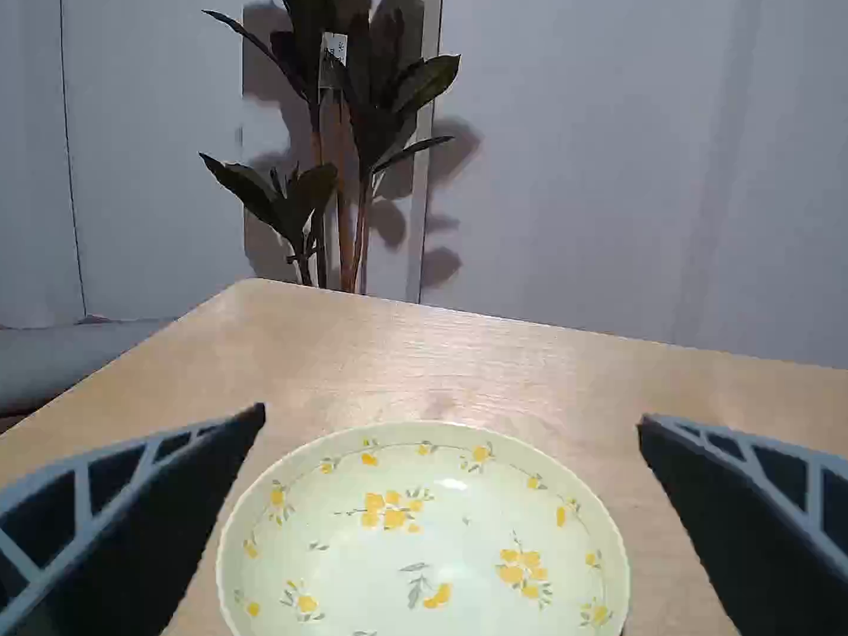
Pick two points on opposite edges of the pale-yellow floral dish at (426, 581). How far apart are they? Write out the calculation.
Actual span ≈ 17.2 cm
Opposite edges: (217, 581), (629, 581)
Span in the image = 629 - 217 = 412 px
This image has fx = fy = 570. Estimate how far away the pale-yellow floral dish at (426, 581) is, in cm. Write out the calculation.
Distance from the camera = focal length × actual span / span in the image = 570 × 17.2 / 412 = 23.8 cm
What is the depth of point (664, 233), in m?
1.653
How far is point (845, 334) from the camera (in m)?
1.465
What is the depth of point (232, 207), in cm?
184.4
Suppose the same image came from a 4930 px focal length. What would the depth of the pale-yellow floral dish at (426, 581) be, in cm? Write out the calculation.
Distance from the camera = focal length × actual span / span in the image = 4930 × 17.2 / 412 = 205.8 cm
